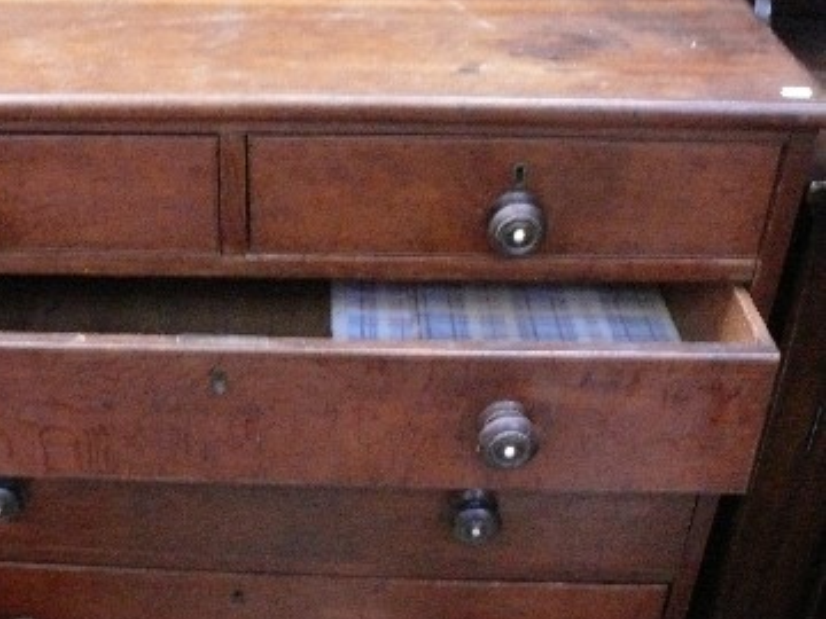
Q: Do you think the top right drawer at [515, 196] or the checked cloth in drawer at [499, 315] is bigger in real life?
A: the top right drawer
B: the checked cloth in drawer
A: A
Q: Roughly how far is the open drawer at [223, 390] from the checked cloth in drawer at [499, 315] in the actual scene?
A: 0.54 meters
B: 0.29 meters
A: B
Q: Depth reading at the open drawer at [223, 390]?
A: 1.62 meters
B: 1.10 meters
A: A
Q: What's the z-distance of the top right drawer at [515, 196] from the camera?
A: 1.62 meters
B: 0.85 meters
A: A
